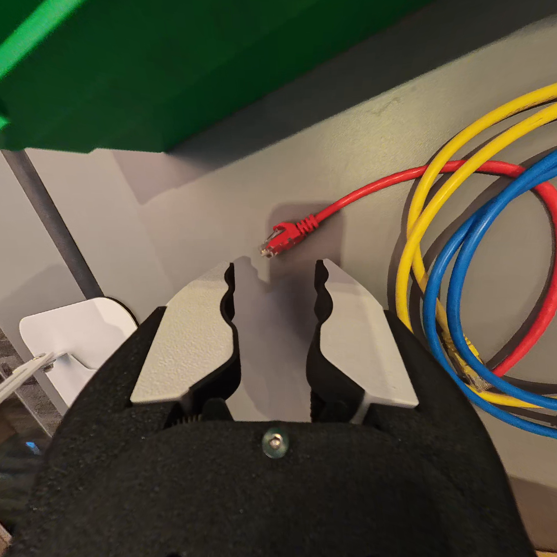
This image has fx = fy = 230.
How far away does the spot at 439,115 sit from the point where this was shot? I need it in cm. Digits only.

11.7

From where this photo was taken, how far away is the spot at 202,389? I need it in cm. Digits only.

6.4

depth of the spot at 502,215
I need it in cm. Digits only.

12.4

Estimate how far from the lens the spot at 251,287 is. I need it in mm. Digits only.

175

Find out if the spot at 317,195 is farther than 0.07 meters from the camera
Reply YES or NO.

YES

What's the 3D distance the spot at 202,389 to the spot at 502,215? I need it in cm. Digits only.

16.5

